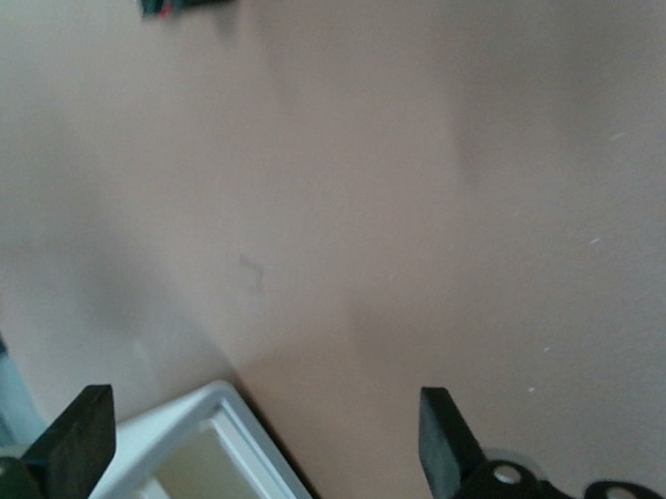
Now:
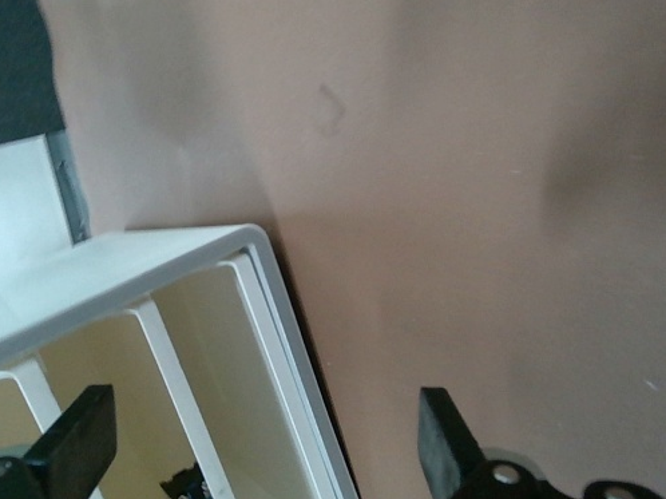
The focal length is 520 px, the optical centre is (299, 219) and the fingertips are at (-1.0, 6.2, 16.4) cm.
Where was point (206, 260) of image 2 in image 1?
[190, 424]
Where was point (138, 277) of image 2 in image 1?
[136, 458]
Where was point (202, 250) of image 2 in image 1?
[184, 416]
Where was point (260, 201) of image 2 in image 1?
[218, 361]
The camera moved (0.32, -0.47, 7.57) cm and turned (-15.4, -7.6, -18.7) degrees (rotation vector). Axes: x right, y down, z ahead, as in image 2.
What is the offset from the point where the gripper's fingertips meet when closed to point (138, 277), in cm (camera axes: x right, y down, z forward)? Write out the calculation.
In image 1: (136, 458)
Lens distortion: small
Corrected for the turn = (136, 458) rotated by (15.4, 7.6, 18.7) degrees = (177, 255)
Disparity in x = 177 - 138 = 39 px
Pixels from centre = 177 - 299 = -122 px
Depth = (focal length * move right - pixels from centre * move ahead) / disparity = (520 * 0.32 - (-122) * 7.57) / 39 = (166.4 - (-923.54)) / 39 = 1089.94 / 39 = 27.9 cm
Right of the camera = (x - centre x) * depth / focal length = (138 - 299) * 27.9 / 520 = -8.6 cm
Down from the camera = (y - centre y) * depth / focal length = (277 - 219) * 27.9 / 520 = 3.1 cm
From the fingertips = (right, down, depth) - fingertips = (-8.6, 3.1, 27.9) - (-1.0, 6.2, 16.4) = (-7.6, -3.1, 11.5) cm
Between the fingers? no
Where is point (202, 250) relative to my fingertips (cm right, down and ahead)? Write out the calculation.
In image 1: (184, 416)
Lens distortion: small, but there's too little parallax to triangulate reliably
Depth by eye ≈ 31.0 cm
Right of the camera = (x - centre x) * depth / focal length = (202 - 299) * 31.0 / 520 = -5.8 cm
Down from the camera = (y - centre y) * depth / focal length = (250 - 219) * 31.0 / 520 = 1.8 cm
From the fingertips = (right, down, depth) - fingertips = (-5.8, 1.8, 31.0) - (-1.0, 6.2, 16.4) = (-4.8, -4.4, 14.6) cm
Between the fingers? no
